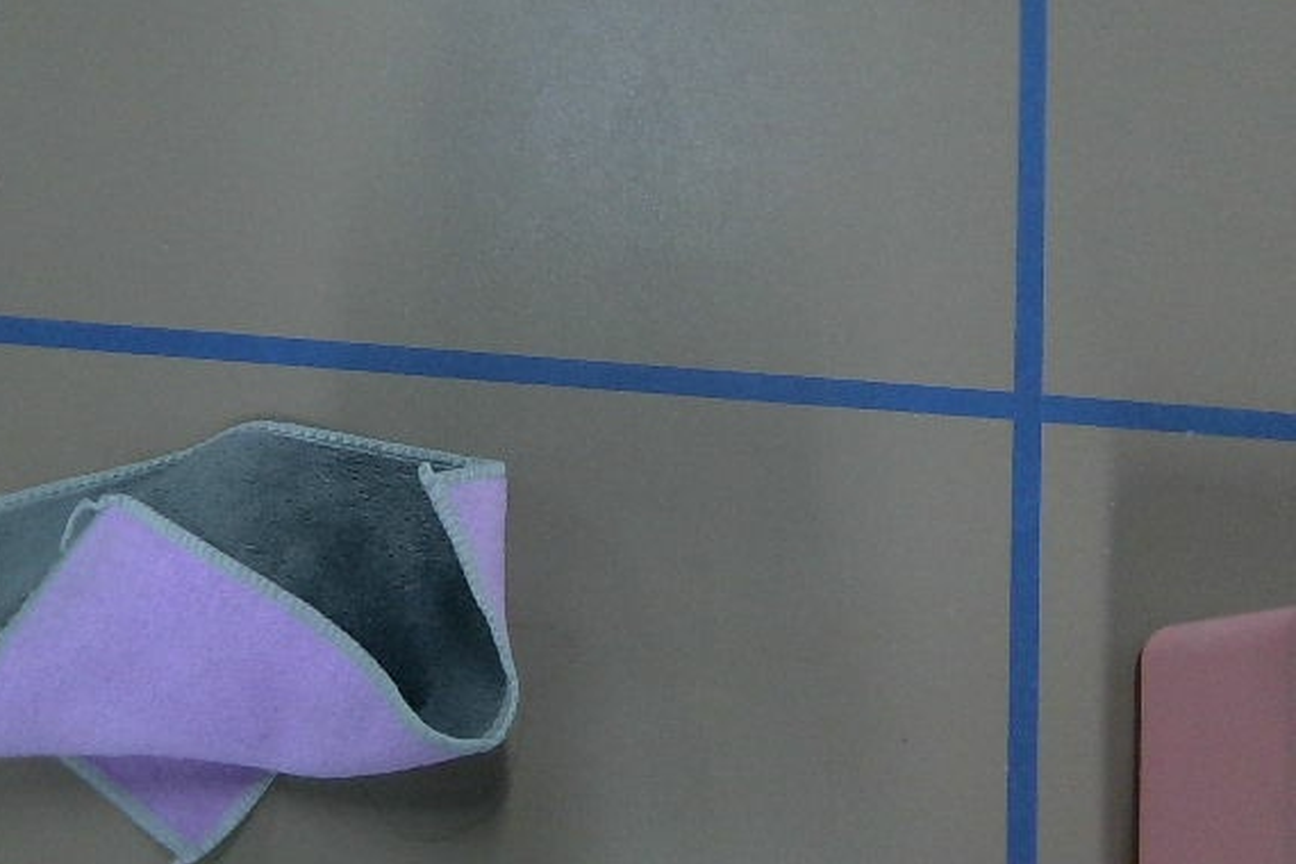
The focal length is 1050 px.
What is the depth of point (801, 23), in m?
0.396
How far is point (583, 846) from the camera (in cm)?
35.0
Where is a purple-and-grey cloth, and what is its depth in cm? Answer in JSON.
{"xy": [242, 608], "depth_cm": 31.8}
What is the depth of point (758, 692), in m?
0.357
